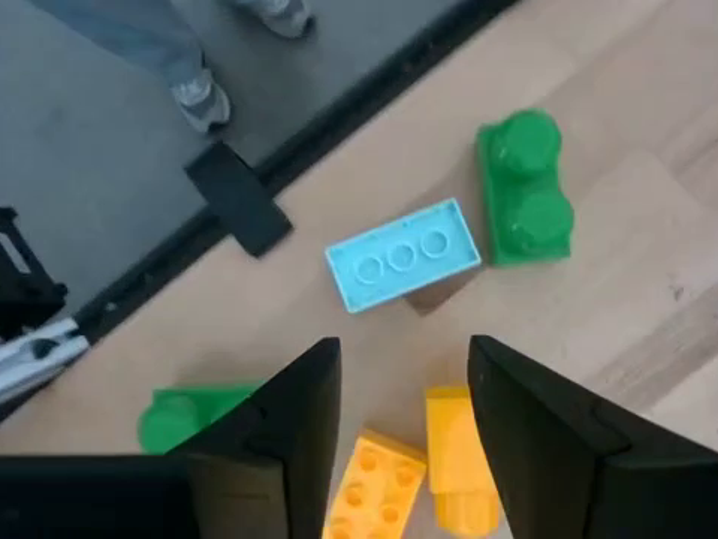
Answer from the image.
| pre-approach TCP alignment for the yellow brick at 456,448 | 3 cm right / 7 cm down |
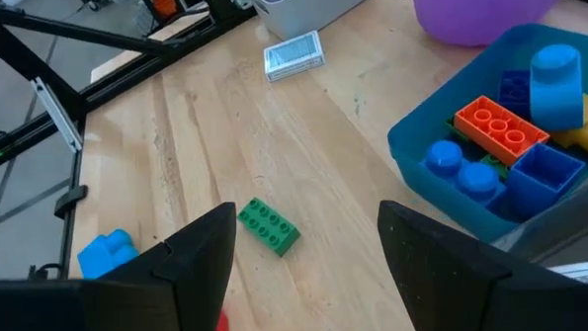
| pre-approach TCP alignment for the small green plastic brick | 2 cm left / 12 cm down |
